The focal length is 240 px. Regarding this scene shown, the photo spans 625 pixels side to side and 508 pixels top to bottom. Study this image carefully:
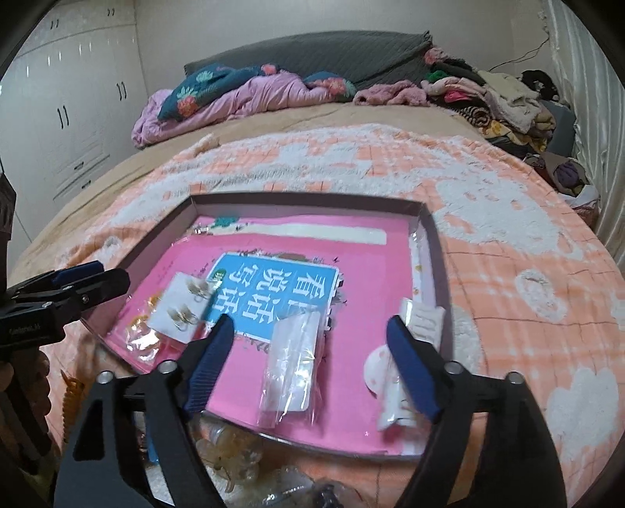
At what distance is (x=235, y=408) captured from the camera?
0.426 feet

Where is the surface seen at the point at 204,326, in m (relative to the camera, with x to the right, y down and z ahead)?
(-0.087, 0.057, 0.177)

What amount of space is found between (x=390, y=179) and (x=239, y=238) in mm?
248

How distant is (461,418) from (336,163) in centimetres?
43.1

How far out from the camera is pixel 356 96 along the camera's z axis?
1071 mm

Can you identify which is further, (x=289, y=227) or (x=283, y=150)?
(x=283, y=150)

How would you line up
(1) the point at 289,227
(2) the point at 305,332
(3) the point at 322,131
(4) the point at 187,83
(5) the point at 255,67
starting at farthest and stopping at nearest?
(5) the point at 255,67 → (4) the point at 187,83 → (3) the point at 322,131 → (1) the point at 289,227 → (2) the point at 305,332

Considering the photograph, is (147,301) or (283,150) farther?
(283,150)

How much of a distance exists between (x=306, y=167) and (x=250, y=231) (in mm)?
197

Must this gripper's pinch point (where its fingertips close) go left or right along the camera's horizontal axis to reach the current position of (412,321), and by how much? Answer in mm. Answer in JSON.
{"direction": "right", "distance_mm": 58}

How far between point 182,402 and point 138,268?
23.4 centimetres

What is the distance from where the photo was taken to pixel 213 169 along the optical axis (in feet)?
1.557

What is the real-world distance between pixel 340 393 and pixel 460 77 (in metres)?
1.792

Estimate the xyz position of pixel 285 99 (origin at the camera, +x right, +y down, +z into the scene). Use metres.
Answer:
(-0.142, -0.892, 1.140)

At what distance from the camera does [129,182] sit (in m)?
0.617

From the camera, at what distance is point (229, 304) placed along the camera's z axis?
0.193 metres

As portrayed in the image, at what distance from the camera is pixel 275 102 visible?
1.148 metres

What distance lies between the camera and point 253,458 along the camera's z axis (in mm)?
94

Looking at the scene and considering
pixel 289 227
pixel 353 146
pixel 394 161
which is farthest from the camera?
pixel 353 146

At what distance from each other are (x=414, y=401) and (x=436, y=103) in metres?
1.768

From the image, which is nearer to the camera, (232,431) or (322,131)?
(232,431)

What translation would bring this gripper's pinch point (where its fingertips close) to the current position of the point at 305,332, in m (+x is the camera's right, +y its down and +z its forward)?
(-0.005, 0.013, 0.025)

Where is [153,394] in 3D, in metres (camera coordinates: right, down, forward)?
(-0.048, 0.042, 0.053)

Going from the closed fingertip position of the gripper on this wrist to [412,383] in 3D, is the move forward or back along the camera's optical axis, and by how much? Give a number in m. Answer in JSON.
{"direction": "back", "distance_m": 0.052}

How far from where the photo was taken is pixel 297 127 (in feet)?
2.408

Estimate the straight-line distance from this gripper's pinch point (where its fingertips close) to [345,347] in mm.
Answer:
46

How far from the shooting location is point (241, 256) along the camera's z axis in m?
0.238
